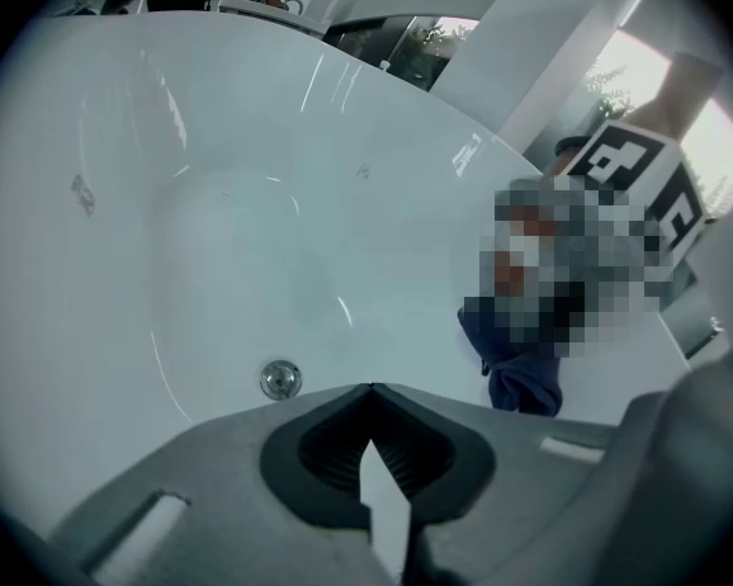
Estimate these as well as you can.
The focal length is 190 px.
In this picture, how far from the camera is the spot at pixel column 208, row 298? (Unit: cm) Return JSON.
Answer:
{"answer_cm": 29.9}
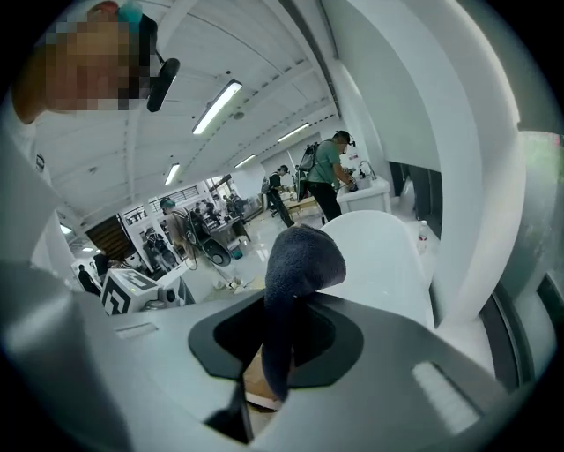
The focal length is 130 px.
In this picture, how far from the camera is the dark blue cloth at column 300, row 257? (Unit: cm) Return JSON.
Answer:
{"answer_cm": 8.8}
